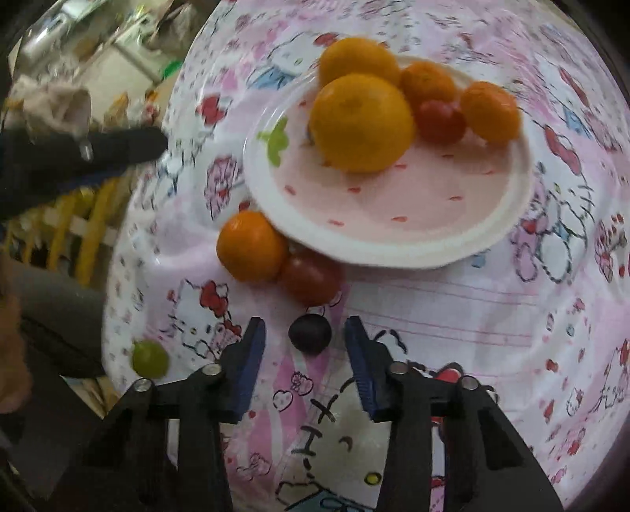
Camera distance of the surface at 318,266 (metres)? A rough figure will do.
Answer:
0.12 metres
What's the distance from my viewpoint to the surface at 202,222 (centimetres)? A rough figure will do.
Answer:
17 centimetres
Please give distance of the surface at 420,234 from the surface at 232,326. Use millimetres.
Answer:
125 millimetres
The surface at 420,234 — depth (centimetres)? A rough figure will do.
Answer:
12 centimetres
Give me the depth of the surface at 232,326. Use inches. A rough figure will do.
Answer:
6 inches
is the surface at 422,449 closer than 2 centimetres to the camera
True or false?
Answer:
False
